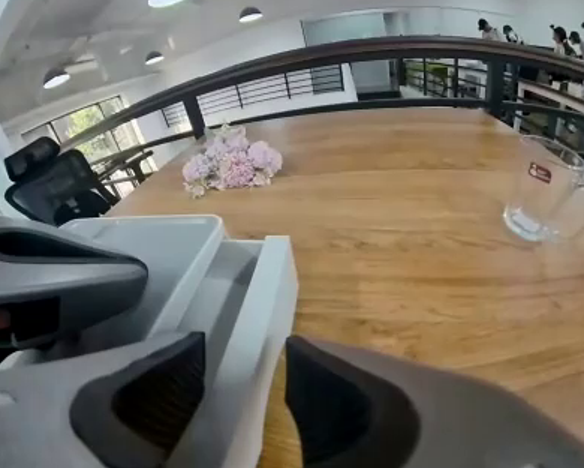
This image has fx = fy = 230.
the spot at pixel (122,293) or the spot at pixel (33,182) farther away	the spot at pixel (33,182)
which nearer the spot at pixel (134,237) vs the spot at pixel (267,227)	the spot at pixel (134,237)
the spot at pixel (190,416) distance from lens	0.084 m
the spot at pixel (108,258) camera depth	0.102 m
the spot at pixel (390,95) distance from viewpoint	4.839 m
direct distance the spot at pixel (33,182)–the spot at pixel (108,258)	1.459 m
